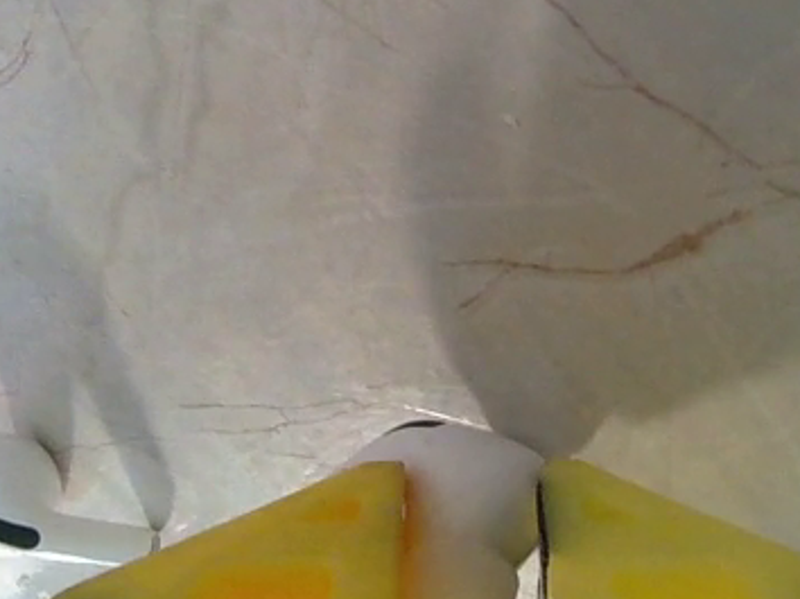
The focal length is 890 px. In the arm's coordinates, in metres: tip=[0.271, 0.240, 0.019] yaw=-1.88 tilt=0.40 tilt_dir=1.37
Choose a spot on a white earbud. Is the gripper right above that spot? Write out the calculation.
White earbud: pixel (471, 478)
Spot straight below the gripper: (471, 509)
Offset right in the picture ≈ -0.002 m
Offset up in the picture ≈ 0.002 m
Picture right, in the arm's axes = (cos(yaw), sin(yaw)) = (cos(-1.88), sin(-1.88)) = (-0.304, -0.953)
Picture up, in the arm's axes = (-sin(yaw), cos(yaw)) = (0.953, -0.304)
Move = offset right · picture right + offset up · picture up = -0.002 · (-0.304, -0.953) + 0.002 · (0.953, -0.304) = (0.003, 0.001) m
Goal = tip + move = (0.271, 0.240) + (0.003, 0.001) = (0.274, 0.241) m
Distance to move = √(0.003² + 0.001²) = 0.003 m
Lined up (within 0.02 m)? 0.003 < 0.02, so yes
